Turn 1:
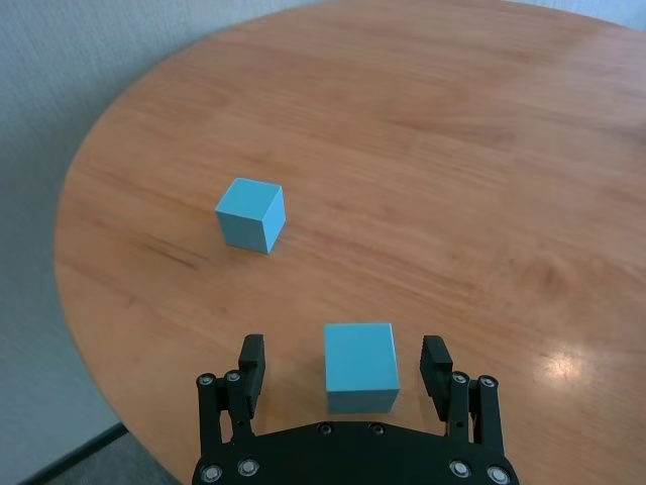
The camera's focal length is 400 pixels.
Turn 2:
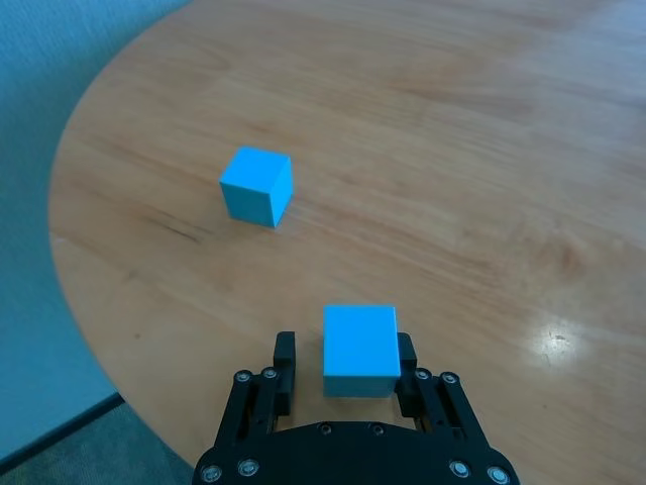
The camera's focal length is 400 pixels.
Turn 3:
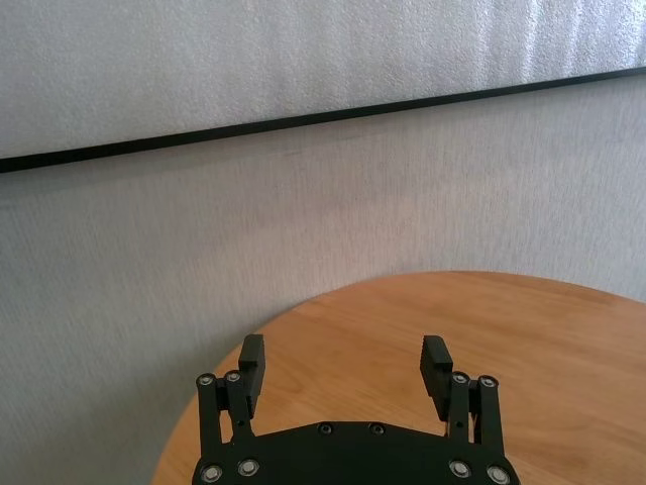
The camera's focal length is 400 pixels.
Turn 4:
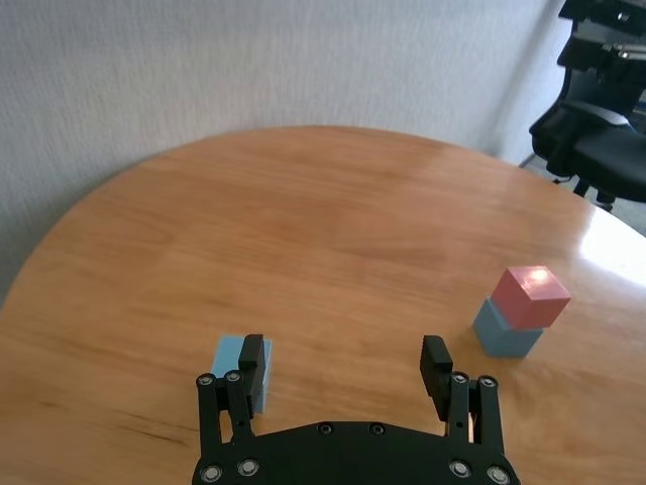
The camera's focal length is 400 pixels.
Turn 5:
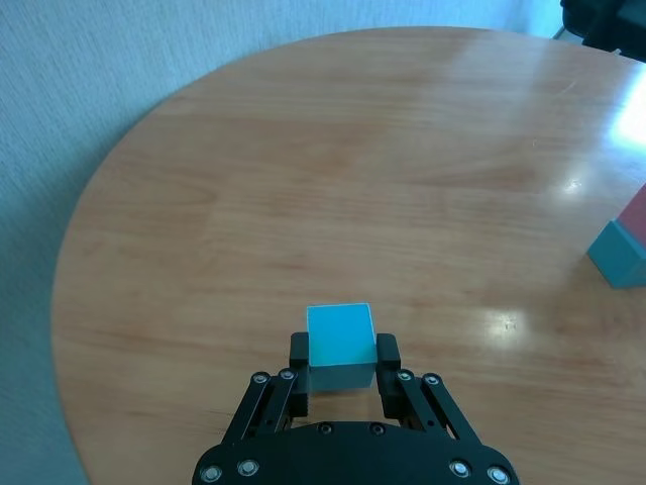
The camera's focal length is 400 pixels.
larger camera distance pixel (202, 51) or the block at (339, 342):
Pixel (202, 51)
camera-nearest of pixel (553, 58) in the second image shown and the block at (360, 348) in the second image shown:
The block at (360, 348) in the second image shown
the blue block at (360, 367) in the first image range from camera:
0.161m
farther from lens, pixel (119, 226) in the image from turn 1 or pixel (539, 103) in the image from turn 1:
Pixel (539, 103) in the image from turn 1
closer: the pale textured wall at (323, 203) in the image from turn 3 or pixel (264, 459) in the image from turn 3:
Pixel (264, 459) in the image from turn 3
